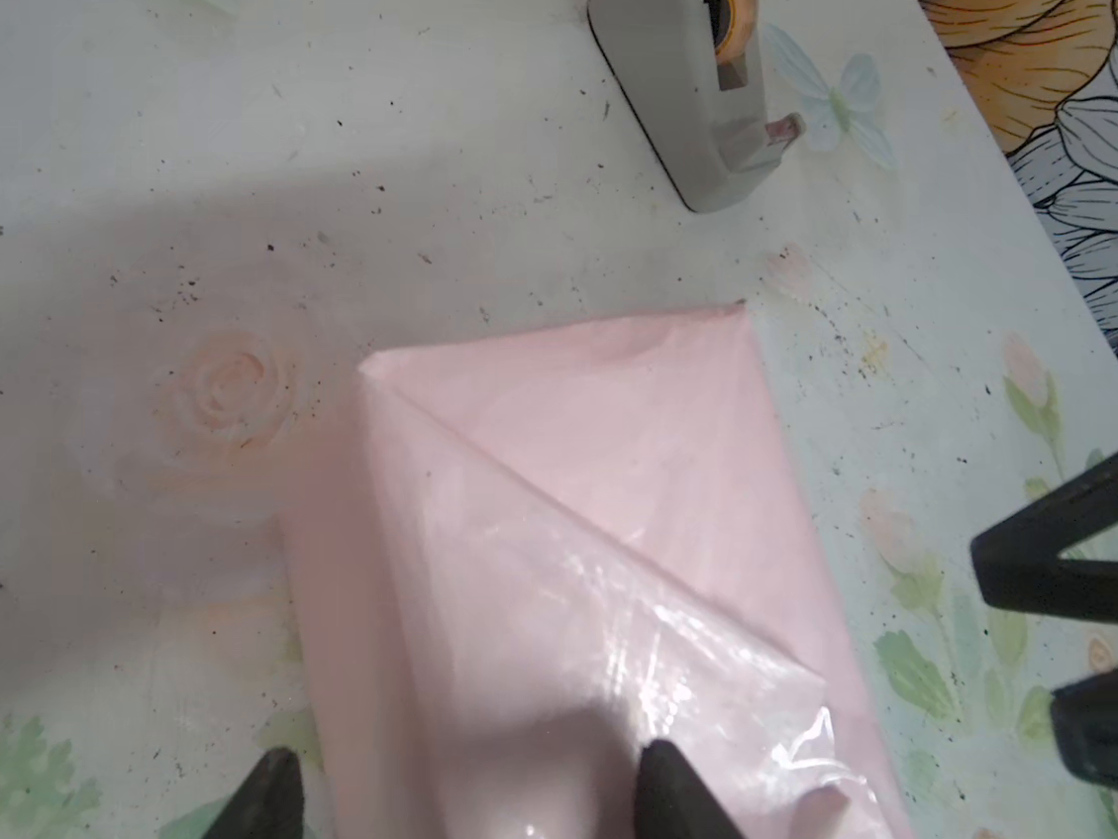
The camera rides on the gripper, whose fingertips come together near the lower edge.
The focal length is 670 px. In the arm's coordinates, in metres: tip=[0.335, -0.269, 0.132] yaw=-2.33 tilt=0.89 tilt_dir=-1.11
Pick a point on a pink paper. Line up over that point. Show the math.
Pink paper: at (564, 583)
Where the gripper would land: (465, 792)
Gap right in the picture ≈ 0.012 m
Gap up in the picture ≈ 0.027 m
Picture right, in the arm's axes = (cos(yaw), sin(yaw)) = (cos(-2.33), sin(-2.33)) = (-0.688, -0.725)
Picture up, in the arm's axes = (-sin(yaw), cos(yaw)) = (0.725, -0.688)
Move = gap right × picture right + gap up × picture up = 0.012 × (-0.688, -0.725) + 0.027 × (0.725, -0.688) = (0.011, -0.027) m
Target = tip + move = (0.335, -0.269) + (0.011, -0.027) = (0.346, -0.296) m
Length of the move = √(0.011² + (-0.027)²) = 0.029 m
Lined up to begin with (within 0.02 m)? 0.029 ≥ 0.02, so no
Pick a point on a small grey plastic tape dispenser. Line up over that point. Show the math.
Small grey plastic tape dispenser: at (676, 5)
Where the gripper would land: (465, 792)
Gap right in the picture ≈ 0.135 m
Gap up in the picture ≈ 0.277 m
Picture right, in the arm's axes = (cos(yaw), sin(yaw)) = (cos(-2.33), sin(-2.33)) = (-0.688, -0.725)
Picture up, in the arm's axes = (-sin(yaw), cos(yaw)) = (0.725, -0.688)
Move = gap right × picture right + gap up × picture up = 0.135 × (-0.688, -0.725) + 0.277 × (0.725, -0.688) = (0.108, -0.288) m
Target = tip + move = (0.335, -0.269) + (0.108, -0.288) = (0.443, -0.557) m
Length of the move = √(0.108² + (-0.288)²) = 0.308 m
Lined up to begin with (within 0.02 m)? 0.308 ≥ 0.02, so no
